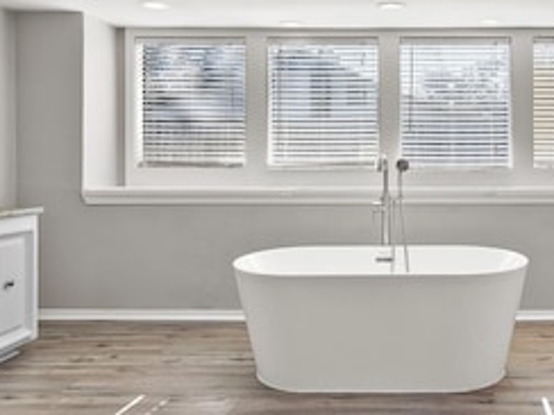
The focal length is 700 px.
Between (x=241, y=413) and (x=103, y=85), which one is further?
(x=103, y=85)

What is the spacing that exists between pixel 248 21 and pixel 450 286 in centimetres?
255

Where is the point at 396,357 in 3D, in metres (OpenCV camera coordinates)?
(0.56, 0.68, 3.22)

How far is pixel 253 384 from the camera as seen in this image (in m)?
3.48

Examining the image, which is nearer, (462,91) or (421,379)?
(421,379)

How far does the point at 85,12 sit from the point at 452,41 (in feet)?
8.08

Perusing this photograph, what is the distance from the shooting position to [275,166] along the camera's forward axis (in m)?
5.09

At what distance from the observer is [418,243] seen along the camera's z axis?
14.8 ft

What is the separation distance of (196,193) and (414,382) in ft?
6.81

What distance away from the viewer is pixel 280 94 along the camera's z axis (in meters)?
5.06

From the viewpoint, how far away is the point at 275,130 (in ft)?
16.7

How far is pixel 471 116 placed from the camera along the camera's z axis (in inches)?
189

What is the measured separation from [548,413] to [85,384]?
2.16m

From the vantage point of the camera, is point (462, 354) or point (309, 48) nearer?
point (462, 354)

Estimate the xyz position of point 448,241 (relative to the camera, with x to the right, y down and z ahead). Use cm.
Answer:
(112, 22, 446)

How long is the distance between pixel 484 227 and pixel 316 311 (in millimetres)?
1685

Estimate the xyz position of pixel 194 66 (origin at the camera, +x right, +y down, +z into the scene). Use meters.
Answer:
(-0.57, -1.03, 5.17)

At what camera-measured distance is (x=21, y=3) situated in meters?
4.53

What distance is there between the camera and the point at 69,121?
4813 millimetres

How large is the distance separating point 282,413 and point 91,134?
2586mm

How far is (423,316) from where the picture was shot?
3.15 m
